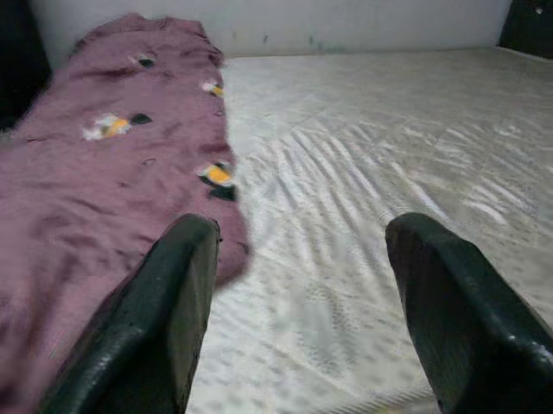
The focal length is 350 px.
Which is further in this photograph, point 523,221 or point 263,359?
point 523,221

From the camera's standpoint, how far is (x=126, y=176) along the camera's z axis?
1.885ft

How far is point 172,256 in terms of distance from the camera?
72mm

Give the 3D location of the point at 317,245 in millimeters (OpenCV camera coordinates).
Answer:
(51, 54, 459)

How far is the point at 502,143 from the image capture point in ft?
2.361

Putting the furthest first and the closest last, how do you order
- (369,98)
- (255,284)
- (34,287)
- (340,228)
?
(369,98) > (340,228) > (255,284) > (34,287)

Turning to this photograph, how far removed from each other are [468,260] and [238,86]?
104.4 cm

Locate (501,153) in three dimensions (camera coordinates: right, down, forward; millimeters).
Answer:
(430, -97, 678)

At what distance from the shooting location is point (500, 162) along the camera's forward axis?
0.648 meters

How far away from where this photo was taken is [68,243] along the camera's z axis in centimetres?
36.7

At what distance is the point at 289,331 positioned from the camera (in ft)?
1.147

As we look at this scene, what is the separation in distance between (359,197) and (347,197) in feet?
0.062

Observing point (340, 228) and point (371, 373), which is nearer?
point (371, 373)

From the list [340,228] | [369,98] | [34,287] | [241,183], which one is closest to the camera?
[34,287]

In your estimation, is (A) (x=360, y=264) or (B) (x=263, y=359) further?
(A) (x=360, y=264)

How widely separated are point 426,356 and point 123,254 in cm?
33.1

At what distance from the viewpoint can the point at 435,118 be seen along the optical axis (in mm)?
830

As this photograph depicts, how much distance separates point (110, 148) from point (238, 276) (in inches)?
16.21

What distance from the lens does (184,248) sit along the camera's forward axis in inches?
2.95

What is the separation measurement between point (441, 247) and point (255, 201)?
1.559 ft

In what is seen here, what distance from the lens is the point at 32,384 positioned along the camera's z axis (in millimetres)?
266

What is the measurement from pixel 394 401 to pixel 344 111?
0.690 meters

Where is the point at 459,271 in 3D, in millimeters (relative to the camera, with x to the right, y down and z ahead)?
(35, 13, 68)
